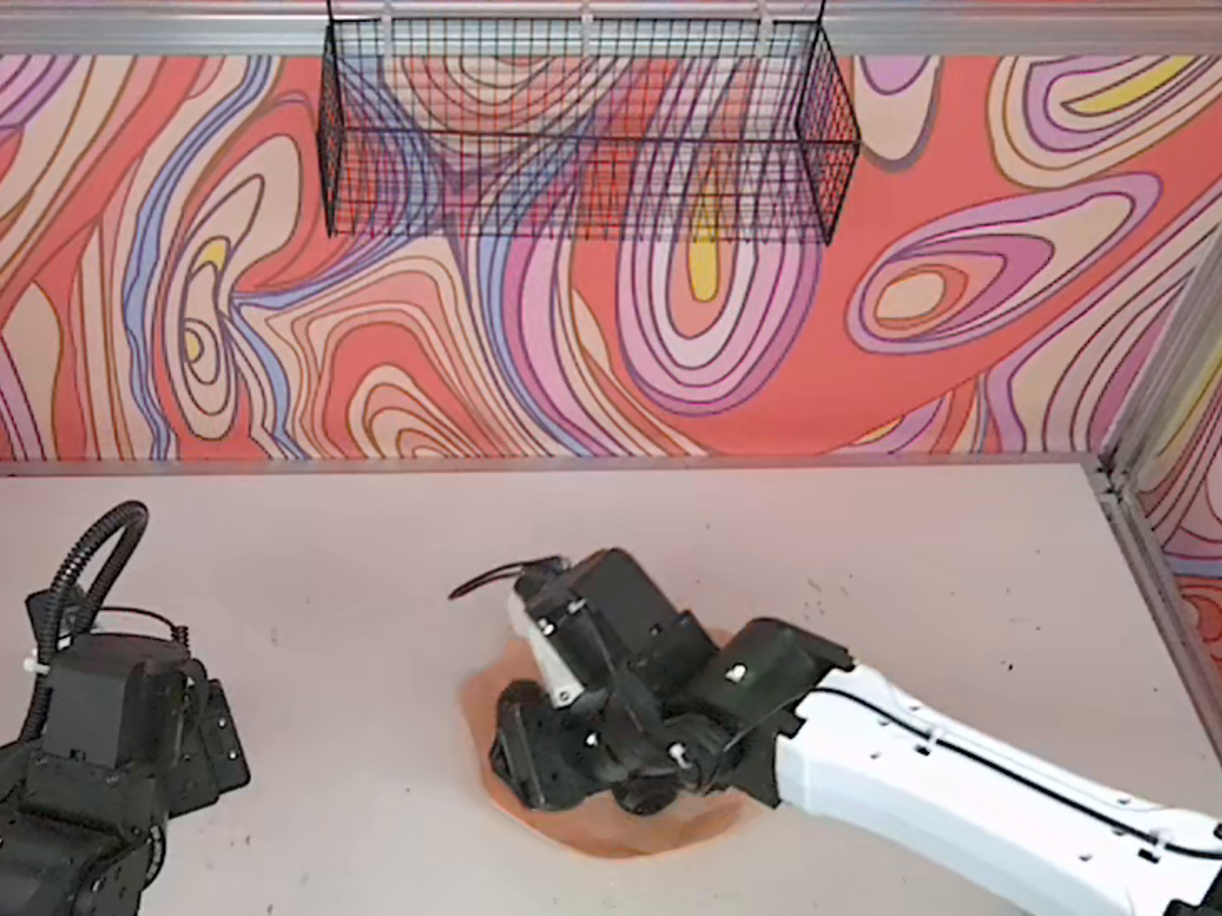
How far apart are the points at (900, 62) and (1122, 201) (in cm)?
25.6
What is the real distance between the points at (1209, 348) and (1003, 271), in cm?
21.6
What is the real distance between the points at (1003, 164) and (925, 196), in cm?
7.0
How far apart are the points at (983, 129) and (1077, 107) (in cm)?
7.3
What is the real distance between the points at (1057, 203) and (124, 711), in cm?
91.8
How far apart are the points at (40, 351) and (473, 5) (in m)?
0.523
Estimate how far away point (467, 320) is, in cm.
115.7
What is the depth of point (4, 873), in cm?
52.4
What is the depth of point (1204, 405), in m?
1.165
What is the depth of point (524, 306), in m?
1.148
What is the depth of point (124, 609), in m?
0.672
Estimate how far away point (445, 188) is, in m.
1.043
